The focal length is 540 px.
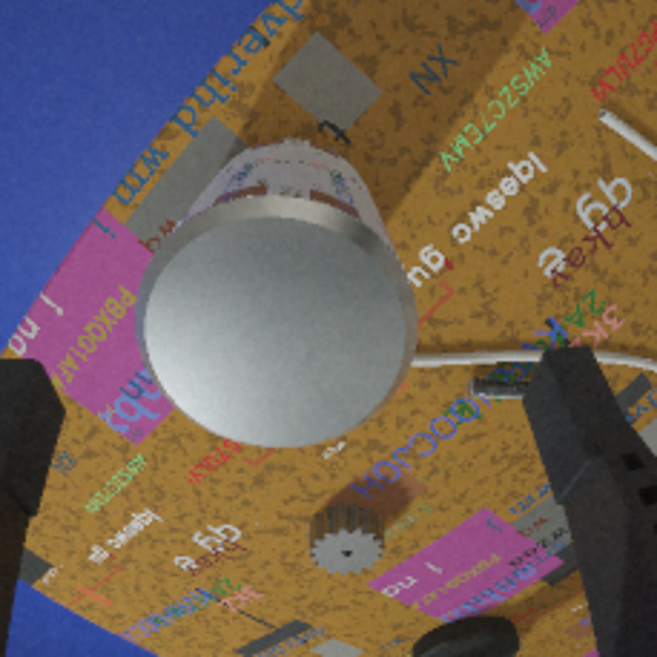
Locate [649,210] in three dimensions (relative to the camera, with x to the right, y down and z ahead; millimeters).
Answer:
(163, -54, 234)

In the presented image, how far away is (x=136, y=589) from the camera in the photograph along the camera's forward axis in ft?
1.164

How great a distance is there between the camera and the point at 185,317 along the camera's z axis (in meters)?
0.130

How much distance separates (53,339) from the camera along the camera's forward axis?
0.256 meters

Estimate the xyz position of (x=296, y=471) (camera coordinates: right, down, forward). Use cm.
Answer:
(-1.7, 8.1, 29.8)

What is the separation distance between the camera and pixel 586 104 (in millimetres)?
210

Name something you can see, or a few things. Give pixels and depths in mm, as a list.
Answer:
- gear (345, 537): 295 mm
- can (279, 302): 129 mm
- bolt (497, 388): 264 mm

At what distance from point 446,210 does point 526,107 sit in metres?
0.059

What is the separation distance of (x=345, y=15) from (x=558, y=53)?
95mm

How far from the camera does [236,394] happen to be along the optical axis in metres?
0.141

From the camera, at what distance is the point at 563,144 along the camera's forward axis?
219 mm

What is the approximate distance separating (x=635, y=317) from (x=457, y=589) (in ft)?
0.757

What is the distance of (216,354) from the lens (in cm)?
13.5

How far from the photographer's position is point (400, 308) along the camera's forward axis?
131mm
